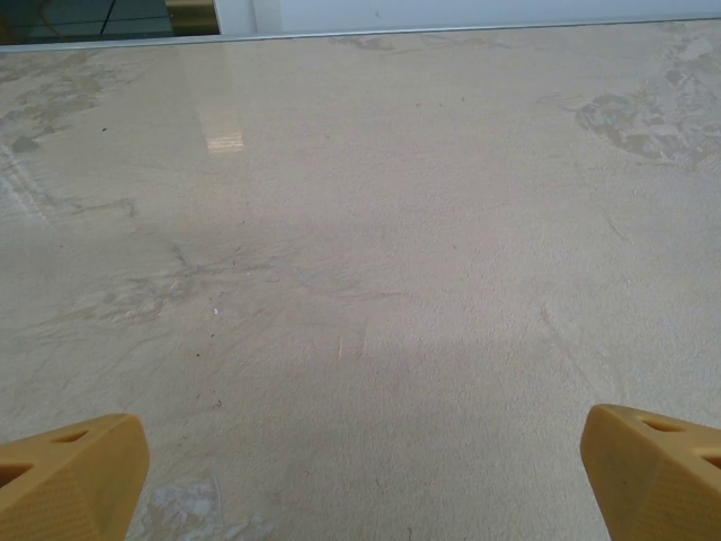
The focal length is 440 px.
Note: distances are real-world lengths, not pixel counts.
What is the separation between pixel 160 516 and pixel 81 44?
38.7 cm

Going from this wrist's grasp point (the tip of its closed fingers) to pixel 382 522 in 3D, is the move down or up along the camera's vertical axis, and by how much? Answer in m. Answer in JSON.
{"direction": "down", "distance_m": 0.050}

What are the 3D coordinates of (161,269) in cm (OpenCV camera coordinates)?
(-9.4, 0.1, 21.2)

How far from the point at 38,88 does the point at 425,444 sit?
36.2cm

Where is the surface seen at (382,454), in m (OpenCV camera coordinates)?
(0.010, 0.067, 0.158)

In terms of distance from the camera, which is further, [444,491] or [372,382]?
[372,382]

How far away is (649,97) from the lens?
0.313 meters

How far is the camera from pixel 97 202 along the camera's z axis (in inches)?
9.54

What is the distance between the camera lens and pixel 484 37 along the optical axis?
37.3 centimetres

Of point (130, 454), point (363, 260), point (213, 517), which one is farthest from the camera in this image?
point (363, 260)

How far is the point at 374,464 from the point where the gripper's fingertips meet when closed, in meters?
0.071

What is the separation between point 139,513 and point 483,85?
327 mm

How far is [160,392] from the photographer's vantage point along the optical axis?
0.172m

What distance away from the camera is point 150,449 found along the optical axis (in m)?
0.159

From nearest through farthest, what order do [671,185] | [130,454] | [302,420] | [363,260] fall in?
[130,454], [302,420], [363,260], [671,185]

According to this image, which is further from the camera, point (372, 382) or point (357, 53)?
point (357, 53)

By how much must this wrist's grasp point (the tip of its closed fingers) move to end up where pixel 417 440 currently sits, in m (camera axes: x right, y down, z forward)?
(0.022, 0.029, 0.067)

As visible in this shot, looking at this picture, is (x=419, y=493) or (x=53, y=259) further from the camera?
(x=53, y=259)

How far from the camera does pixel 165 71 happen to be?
0.336 metres

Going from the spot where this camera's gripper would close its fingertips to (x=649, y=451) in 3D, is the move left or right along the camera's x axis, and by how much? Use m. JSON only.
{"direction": "right", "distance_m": 0.049}

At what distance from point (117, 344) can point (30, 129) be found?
196 mm

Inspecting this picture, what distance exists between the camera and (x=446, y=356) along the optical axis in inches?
7.19

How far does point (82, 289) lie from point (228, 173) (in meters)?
0.100

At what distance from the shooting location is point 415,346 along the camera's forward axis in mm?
186

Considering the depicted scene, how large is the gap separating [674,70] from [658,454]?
0.382 meters

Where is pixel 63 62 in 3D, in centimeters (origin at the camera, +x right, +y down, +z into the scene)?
(-23.3, -16.3, 34.5)

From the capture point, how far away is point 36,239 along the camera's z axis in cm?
22.4
